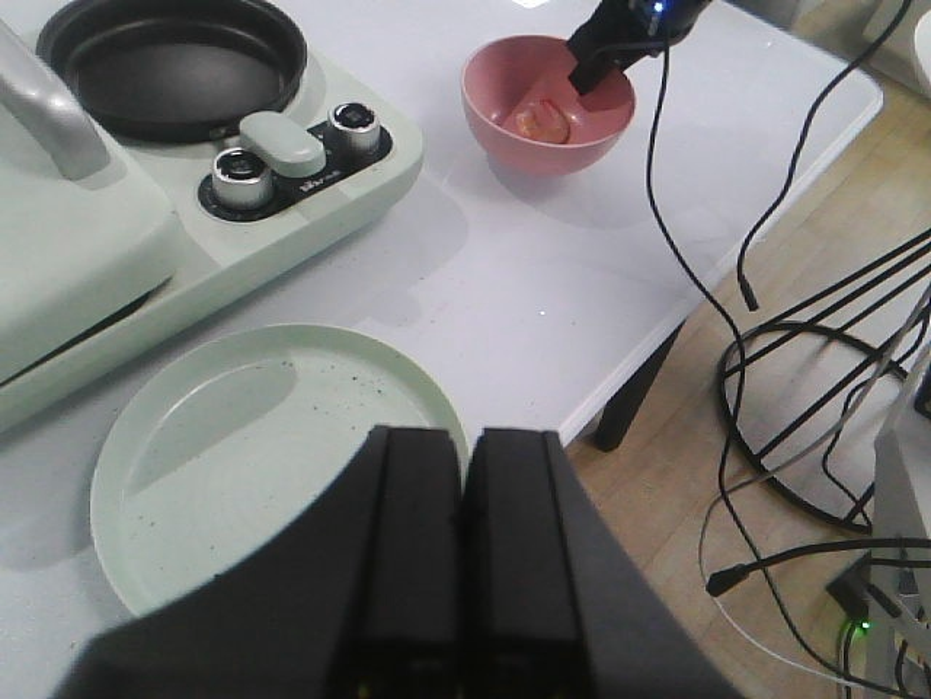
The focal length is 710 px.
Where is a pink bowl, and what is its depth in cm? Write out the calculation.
Pixel: (512, 72)
Opposite edges: (466, 64), (612, 146)
Apparent size = √((612 − 466)² + (146 − 64)²) = 167 px
True size ≈ 12.5 cm
Distance from the camera = focal length × true size / apparent size = 710 × 12.5 / 167 = 53.1 cm
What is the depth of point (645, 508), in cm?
143.8
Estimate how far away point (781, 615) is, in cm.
134.2
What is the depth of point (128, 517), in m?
0.35
